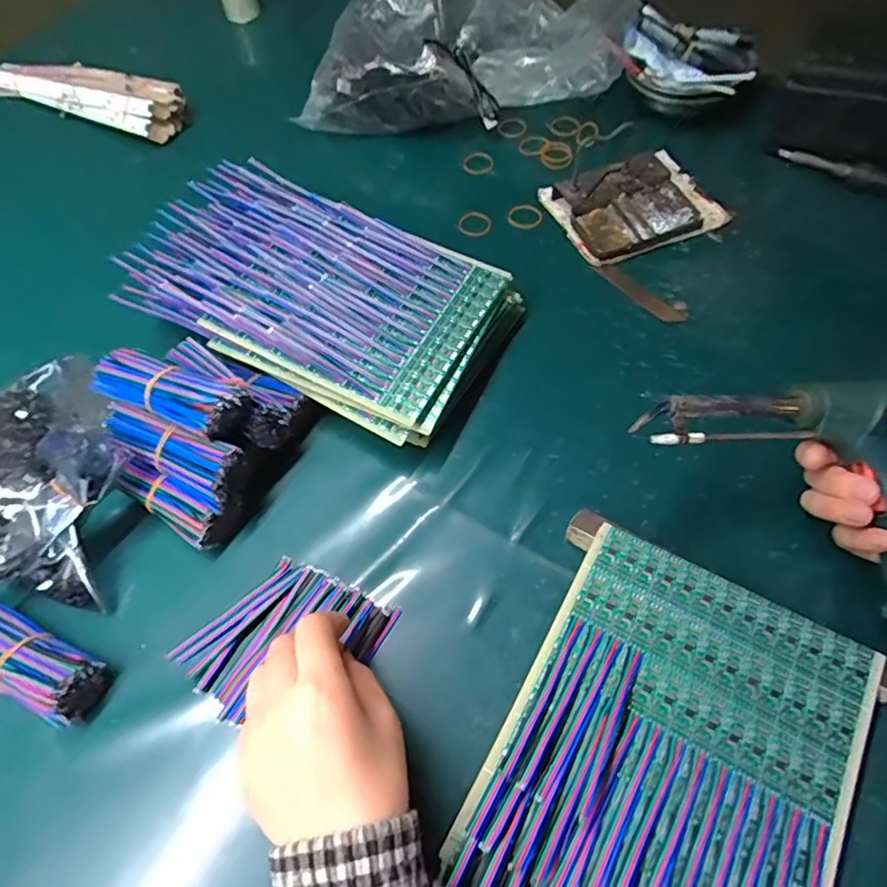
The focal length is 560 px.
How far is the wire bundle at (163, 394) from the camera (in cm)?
38.6
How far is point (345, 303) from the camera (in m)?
0.442
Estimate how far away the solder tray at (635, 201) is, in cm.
54.8
